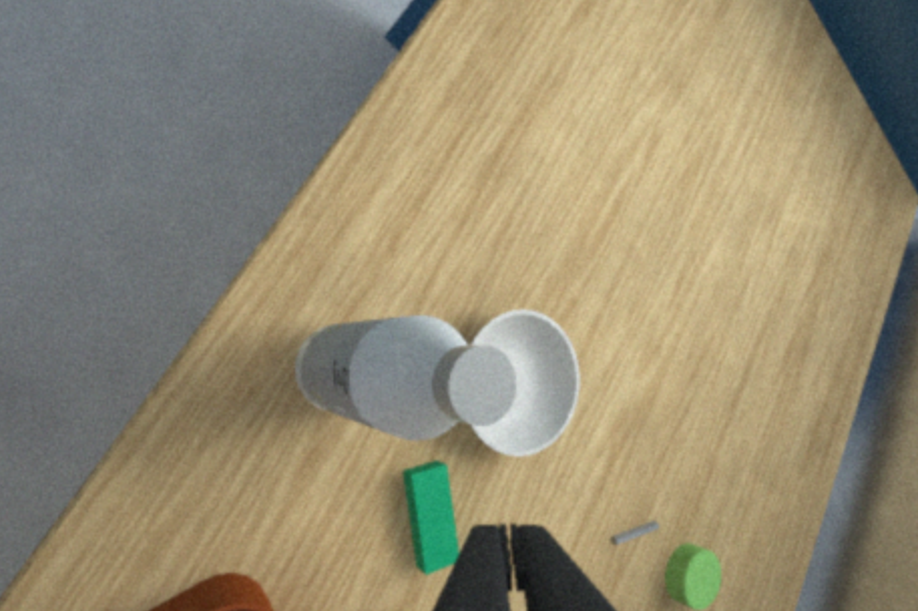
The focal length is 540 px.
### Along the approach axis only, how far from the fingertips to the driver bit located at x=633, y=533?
29.9 cm

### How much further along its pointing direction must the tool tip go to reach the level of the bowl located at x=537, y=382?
28.6 cm

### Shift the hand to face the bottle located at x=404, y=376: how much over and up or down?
3.4 cm left, then 0.8 cm up

